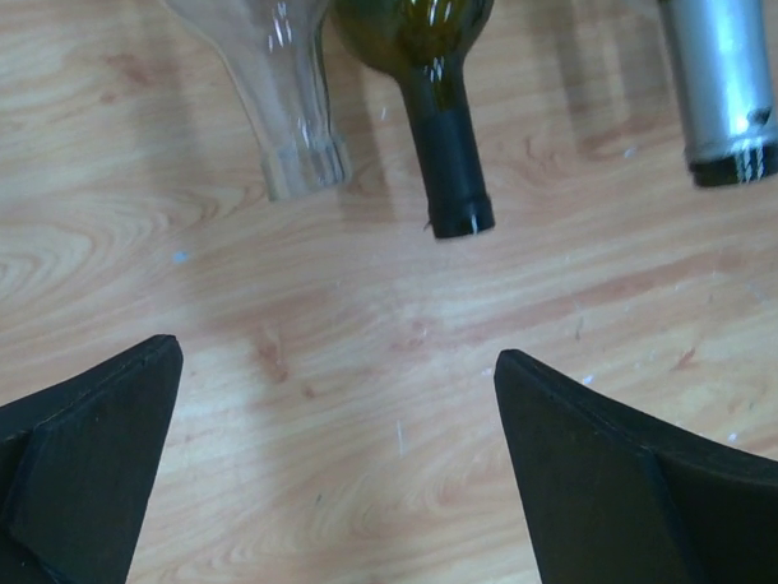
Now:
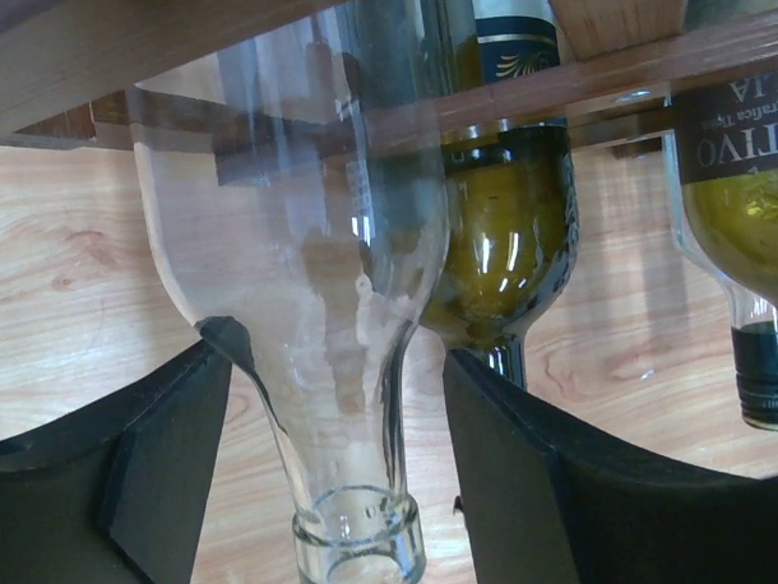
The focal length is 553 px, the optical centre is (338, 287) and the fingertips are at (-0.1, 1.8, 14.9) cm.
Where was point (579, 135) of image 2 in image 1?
out of view
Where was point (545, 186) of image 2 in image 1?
out of view
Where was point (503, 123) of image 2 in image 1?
out of view
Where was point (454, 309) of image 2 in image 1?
[398, 45]
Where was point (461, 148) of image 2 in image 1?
out of view
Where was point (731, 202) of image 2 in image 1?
out of view
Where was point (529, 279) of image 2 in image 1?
[452, 7]
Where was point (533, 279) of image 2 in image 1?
[455, 8]
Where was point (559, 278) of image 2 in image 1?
[479, 10]
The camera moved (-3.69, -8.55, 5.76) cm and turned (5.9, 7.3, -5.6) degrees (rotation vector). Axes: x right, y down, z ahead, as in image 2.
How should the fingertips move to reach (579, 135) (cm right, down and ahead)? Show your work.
Same point in image 1: out of view, so can't triangulate
Estimated depth ≈ 20.5 cm
Right of the camera = (x − centre x) × depth ÷ focal length = (579 − 338) × 20.5 ÷ 553 = 8.9 cm
Down from the camera = (y − centre y) × depth ÷ focal length = (135 − 287) × 20.5 ÷ 553 = -5.6 cm
Offset = (right, down, depth) − fingertips = (8.9, -5.6, 20.5) − (-0.1, 1.8, 14.9) = (9.0, -7.4, 5.6) cm
Between the fingers? no
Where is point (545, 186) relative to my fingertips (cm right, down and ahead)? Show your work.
Same point in image 1: out of view, so can't triangulate
Estimated depth ≈ 18.1 cm
Right of the camera = (x − centre x) × depth ÷ focal length = (545 − 338) × 18.1 ÷ 553 = 6.8 cm
Down from the camera = (y − centre y) × depth ÷ focal length = (186 − 287) × 18.1 ÷ 553 = -3.3 cm
Offset = (right, down, depth) − fingertips = (6.8, -3.3, 18.1) − (-0.1, 1.8, 14.9) = (6.9, -5.1, 3.2) cm
Between the fingers? no
